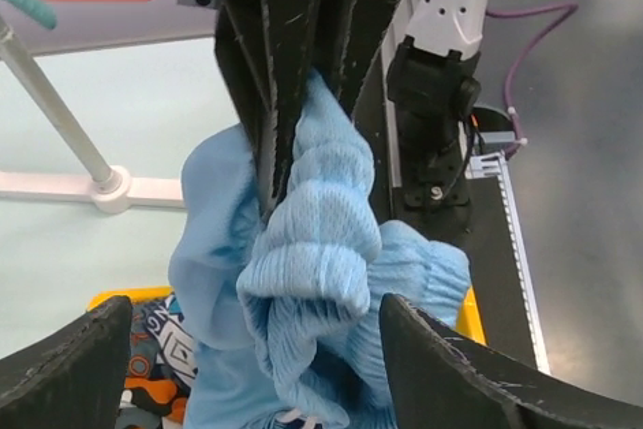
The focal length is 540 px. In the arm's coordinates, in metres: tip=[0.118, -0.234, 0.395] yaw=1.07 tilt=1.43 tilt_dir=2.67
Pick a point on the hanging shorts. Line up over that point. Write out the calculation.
Hanging shorts: at (298, 257)
Going straight down, the gripper lands at: (275, 354)
Offset right in the picture ≈ 0.013 m
Offset up in the picture ≈ 0.013 m
Picture right, in the arm's axes = (cos(yaw), sin(yaw)) = (cos(1.07), sin(1.07)) = (0.480, 0.877)
Picture up, in the arm's axes = (-sin(yaw), cos(yaw)) = (-0.877, 0.480)
Move = offset right × picture right + offset up × picture up = 0.013 × (0.480, 0.877) + 0.013 × (-0.877, 0.480) = (-0.005, 0.018) m
Goal = tip + move = (0.118, -0.234) + (-0.005, 0.018) = (0.113, -0.216) m
Length of the move = √((-0.005)² + 0.018²) = 0.019 m
Already lined up (within 0.02 m)? 0.019 < 0.02, so yes
